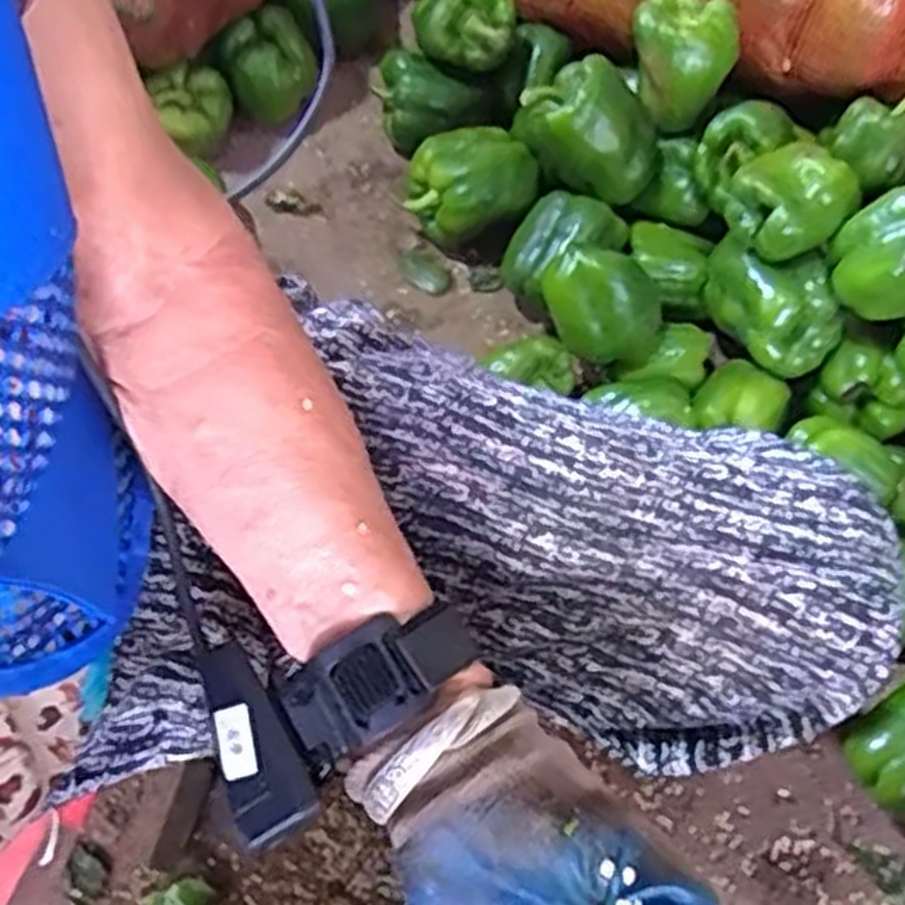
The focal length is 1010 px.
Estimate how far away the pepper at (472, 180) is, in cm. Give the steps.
Edge pixels: (406, 187), (539, 187)
True size ~ 11.6 cm
Size in pixels = 539 - 406 = 133 px
Depth = focal length * true size / size in pixels = 1010 * 11.6 / 133 = 88.1 cm
